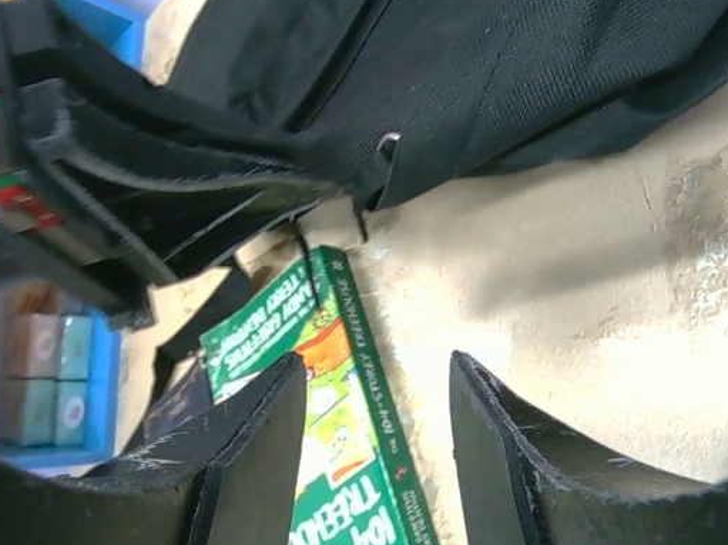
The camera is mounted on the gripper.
the green book @ 342,504 distance to camera ... 30.0 cm
depth of the point at 600,480 ... 6.5 cm
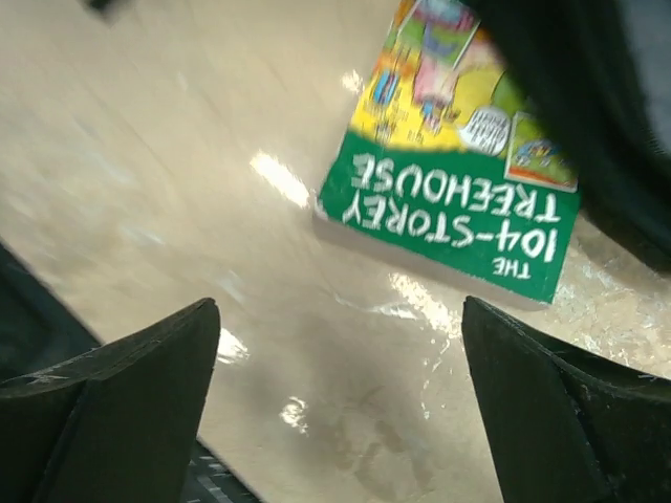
the point at 282,136 distance to camera ... 24.4 cm
depth of the book @ 461,210 ... 21.2 cm
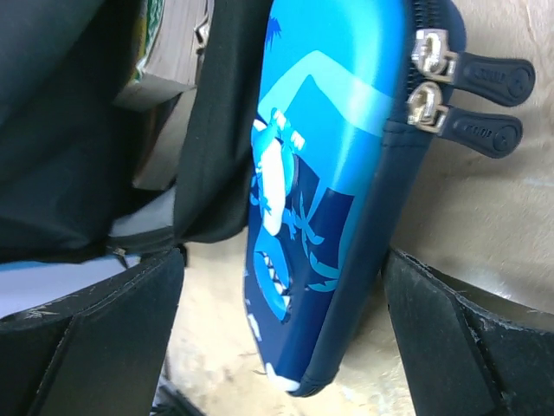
the point at 224,217 distance to camera ... 24.0 cm
depth of the blue dinosaur pencil case @ 329,173 ... 12.0 cm
